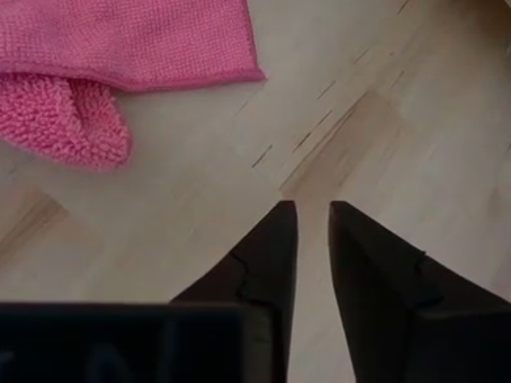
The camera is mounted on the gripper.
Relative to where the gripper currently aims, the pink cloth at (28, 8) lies 9.9 cm left and 5.2 cm up.
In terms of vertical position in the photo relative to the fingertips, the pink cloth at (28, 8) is further up.
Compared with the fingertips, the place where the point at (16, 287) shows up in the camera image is lower.
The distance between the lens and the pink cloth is 15.2 cm.
